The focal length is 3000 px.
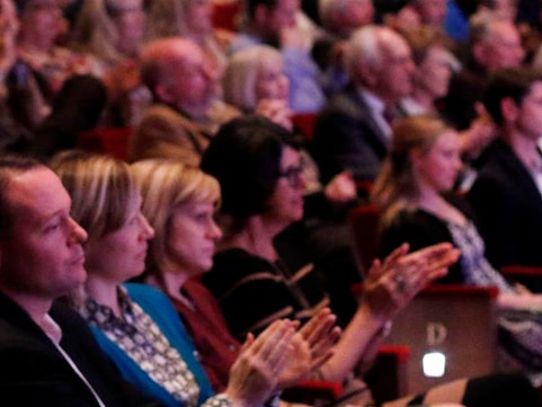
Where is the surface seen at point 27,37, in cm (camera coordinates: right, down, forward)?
(-72, -49, 887)

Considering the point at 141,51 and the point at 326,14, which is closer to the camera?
the point at 141,51

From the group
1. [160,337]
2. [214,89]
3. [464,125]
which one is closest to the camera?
[160,337]

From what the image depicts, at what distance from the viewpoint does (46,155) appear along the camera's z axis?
25.5 feet

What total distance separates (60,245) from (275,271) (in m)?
1.73

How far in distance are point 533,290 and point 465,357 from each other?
81 centimetres

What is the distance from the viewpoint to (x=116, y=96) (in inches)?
340

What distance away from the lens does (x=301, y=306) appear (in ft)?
18.6

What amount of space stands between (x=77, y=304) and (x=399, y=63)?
4425mm

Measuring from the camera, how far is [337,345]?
18.3 feet

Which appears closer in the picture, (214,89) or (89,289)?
(89,289)

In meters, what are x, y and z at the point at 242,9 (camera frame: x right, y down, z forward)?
(-0.10, -0.68, 10.53)

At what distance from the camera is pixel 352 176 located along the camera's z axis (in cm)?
822

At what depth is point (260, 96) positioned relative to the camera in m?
8.33

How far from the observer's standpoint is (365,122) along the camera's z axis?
28.2 ft

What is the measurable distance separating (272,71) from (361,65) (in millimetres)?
634

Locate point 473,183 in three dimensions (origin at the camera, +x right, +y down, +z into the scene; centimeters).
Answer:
(51, -5, 753)

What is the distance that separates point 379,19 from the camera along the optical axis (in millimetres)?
11832

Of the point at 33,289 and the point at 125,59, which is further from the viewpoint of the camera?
the point at 125,59

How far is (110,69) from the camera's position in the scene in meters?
9.08

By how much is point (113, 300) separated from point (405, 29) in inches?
212

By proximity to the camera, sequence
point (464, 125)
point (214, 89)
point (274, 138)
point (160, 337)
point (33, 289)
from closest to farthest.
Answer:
point (33, 289)
point (160, 337)
point (274, 138)
point (214, 89)
point (464, 125)

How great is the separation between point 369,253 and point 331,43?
320cm
